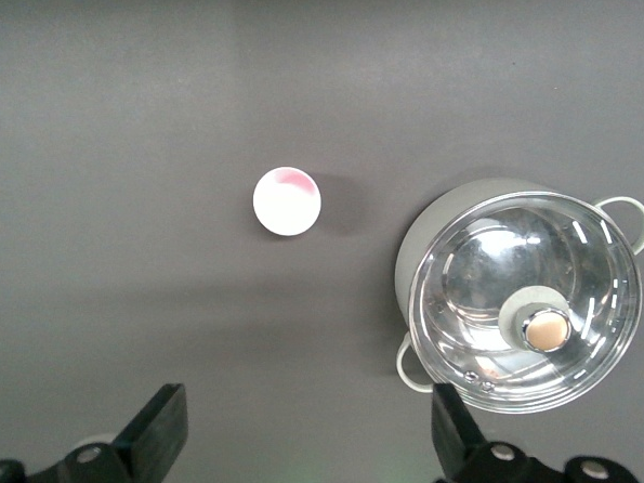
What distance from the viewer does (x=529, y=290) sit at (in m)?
0.40

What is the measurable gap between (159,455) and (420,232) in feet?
1.32

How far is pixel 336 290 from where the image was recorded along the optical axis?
577 mm

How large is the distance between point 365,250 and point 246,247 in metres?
0.16

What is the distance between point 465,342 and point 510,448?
0.44 meters

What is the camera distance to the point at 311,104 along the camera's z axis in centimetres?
52.6

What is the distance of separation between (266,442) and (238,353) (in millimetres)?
154

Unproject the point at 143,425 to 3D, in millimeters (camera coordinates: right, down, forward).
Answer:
(-52, 53, 121)

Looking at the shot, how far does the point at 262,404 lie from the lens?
62.2cm

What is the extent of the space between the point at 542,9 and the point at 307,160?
0.33 m

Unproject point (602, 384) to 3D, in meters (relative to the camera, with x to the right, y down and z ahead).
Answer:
(0.404, 0.207, 0.587)

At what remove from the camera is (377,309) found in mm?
580

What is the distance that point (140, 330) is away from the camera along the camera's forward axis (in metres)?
0.61

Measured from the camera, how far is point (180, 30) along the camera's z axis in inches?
20.26

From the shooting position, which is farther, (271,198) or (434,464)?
(434,464)

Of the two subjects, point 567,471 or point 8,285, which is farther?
point 8,285

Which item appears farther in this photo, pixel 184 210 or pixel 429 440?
pixel 429 440

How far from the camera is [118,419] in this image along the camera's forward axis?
2.103 feet

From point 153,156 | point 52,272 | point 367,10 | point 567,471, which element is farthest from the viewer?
point 52,272

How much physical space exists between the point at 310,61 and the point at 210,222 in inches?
9.54

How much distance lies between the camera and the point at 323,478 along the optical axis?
0.65 m

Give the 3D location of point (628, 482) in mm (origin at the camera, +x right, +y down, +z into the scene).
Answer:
(68, 54, 90)

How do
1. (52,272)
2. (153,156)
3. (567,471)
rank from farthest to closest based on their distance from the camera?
(52,272), (153,156), (567,471)
